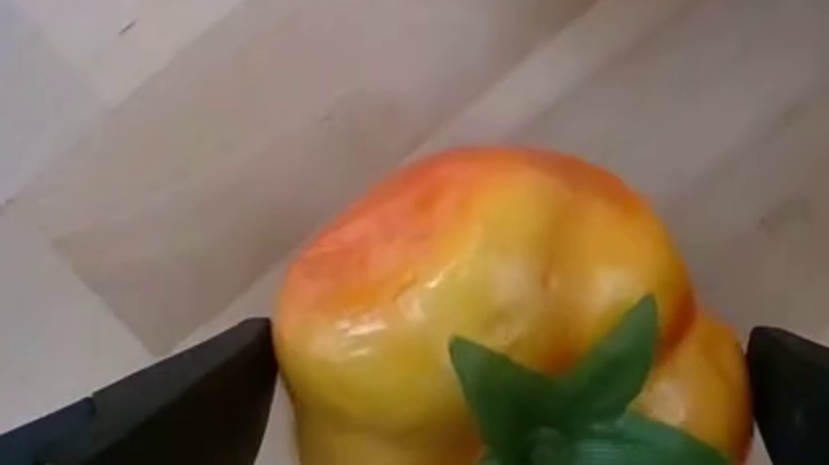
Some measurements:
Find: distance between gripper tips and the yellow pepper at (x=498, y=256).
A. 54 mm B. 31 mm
B
